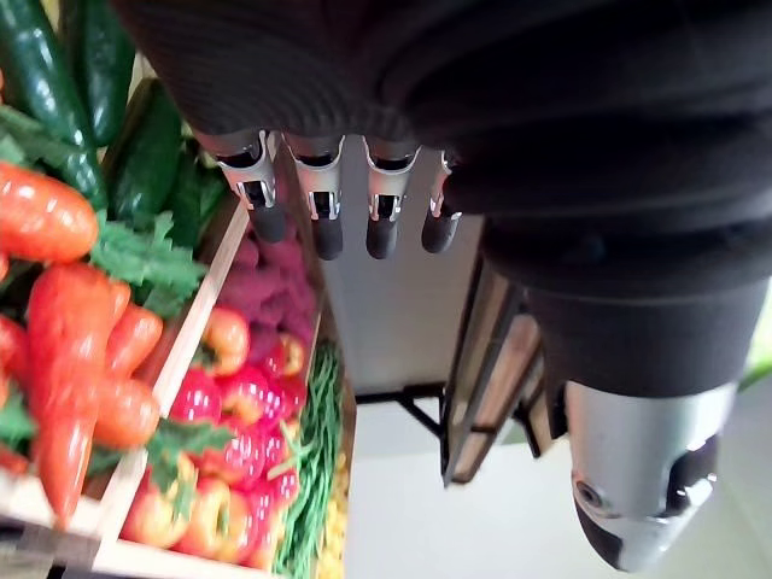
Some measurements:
Query: Let's figure out how wide the handle near (x=381, y=232) is. Report lengths in centimeters. Format: JSON
Result: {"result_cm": 1.5}
Query: From this vantage point, how far off is the handle near (x=381, y=232) in centimeters? Format: JSON
Result: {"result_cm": 18.0}
